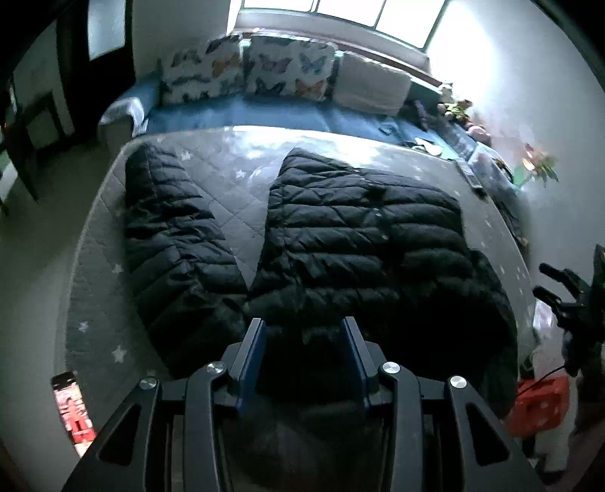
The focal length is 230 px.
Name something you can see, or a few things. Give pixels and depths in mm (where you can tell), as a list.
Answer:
- black quilted puffer jacket (363,235)
- red packet (74,409)
- grey star-print quilted mat (235,201): 468 mm

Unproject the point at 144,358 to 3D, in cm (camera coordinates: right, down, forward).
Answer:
(-26.4, 15.8, 28.8)

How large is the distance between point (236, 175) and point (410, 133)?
5.469 ft

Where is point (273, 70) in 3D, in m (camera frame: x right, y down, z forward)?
(-0.231, -1.337, 1.226)

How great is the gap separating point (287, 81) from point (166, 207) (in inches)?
58.91

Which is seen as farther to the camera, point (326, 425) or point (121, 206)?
point (121, 206)

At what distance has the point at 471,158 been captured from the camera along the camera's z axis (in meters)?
1.351

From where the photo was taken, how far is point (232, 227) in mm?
438

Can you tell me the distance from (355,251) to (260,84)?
5.280ft

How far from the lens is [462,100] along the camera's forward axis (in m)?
1.464

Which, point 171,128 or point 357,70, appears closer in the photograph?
point 171,128

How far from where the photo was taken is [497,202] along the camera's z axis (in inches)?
49.61

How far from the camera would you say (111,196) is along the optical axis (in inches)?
15.90

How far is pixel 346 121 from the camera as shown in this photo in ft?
4.553

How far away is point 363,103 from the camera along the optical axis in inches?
58.91

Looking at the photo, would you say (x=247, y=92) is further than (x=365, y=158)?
Yes

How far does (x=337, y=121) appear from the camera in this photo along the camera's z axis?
135.5 centimetres

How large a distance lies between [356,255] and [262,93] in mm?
1601
